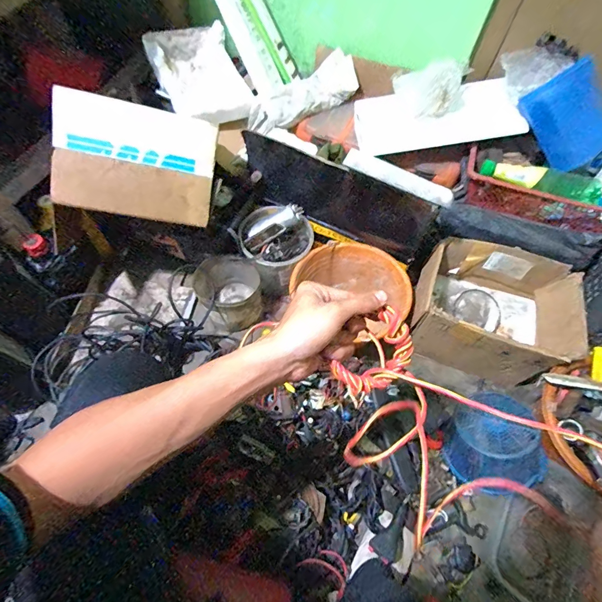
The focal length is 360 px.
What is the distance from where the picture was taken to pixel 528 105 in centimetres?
70.0

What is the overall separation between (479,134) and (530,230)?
0.760 feet

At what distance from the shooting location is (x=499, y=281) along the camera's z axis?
852 mm

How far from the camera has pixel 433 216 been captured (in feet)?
2.797

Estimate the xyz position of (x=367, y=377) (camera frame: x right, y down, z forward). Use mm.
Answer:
(67, 78, 369)

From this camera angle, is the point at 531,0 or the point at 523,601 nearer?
the point at 523,601

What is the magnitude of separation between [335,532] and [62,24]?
1.130 metres

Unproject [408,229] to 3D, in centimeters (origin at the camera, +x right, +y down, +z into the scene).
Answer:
(26.0, -17.4, 88.3)

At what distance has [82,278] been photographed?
85.2cm

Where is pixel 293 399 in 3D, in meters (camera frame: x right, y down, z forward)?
(-0.015, 0.199, 0.736)

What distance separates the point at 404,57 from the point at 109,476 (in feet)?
3.261

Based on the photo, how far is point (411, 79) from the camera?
0.776 m

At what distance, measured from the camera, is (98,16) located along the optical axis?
0.772 metres

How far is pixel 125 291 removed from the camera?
93.3 cm

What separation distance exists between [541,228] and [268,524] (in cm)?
81.0

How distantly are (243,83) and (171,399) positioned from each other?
0.915 meters

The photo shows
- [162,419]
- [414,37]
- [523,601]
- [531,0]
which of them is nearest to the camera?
[162,419]

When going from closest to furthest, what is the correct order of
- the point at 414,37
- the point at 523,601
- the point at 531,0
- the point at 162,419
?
the point at 162,419 → the point at 523,601 → the point at 531,0 → the point at 414,37

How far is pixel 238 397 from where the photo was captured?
337 mm

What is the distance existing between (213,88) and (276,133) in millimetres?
241

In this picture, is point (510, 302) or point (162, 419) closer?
point (162, 419)

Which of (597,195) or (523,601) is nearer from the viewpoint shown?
(523,601)

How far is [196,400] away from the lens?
1.065ft
